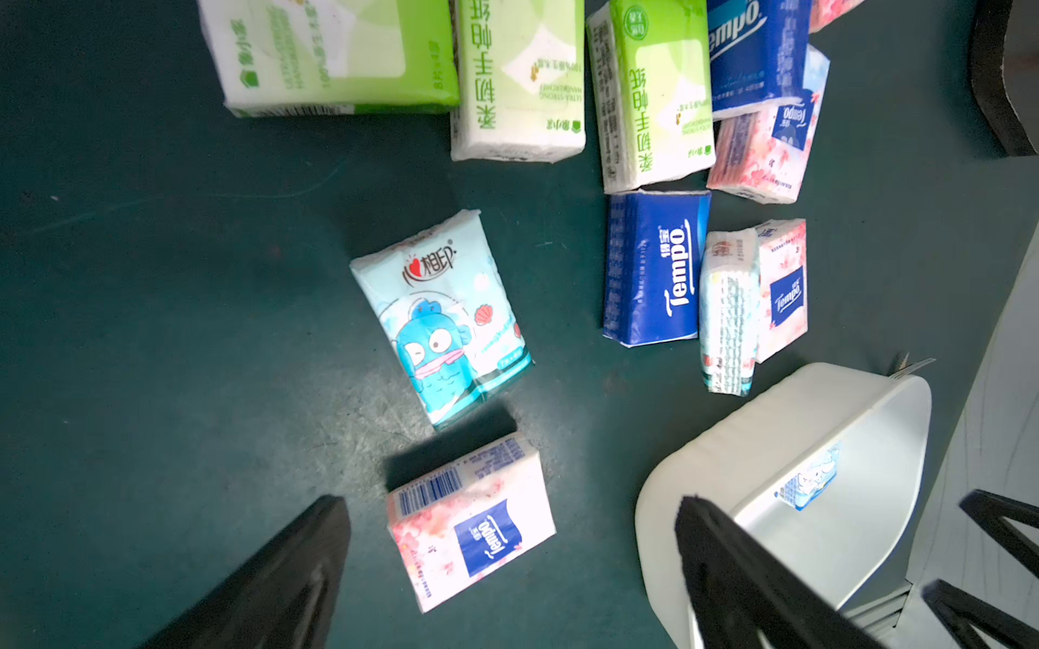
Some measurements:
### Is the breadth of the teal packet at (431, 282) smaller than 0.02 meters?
No.

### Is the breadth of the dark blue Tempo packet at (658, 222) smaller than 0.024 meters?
No.

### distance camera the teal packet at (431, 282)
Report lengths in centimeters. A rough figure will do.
About 14 centimeters.

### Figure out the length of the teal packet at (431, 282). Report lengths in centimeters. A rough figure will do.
About 7 centimeters.

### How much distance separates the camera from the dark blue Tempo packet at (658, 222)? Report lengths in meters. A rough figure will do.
About 0.17 meters.

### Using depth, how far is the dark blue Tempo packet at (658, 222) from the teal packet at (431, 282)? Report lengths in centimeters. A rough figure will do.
About 11 centimeters.

